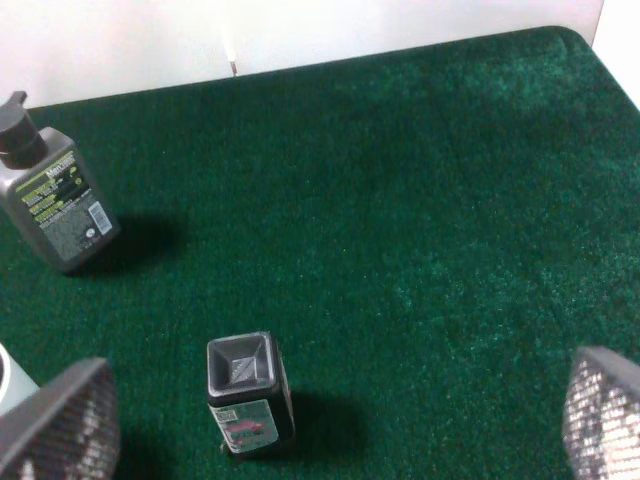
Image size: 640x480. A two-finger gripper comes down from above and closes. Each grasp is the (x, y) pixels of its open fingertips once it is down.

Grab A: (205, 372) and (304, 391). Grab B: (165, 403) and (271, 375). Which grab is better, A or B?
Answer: A

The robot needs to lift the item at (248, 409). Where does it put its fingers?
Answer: [[197, 399], [303, 380]]

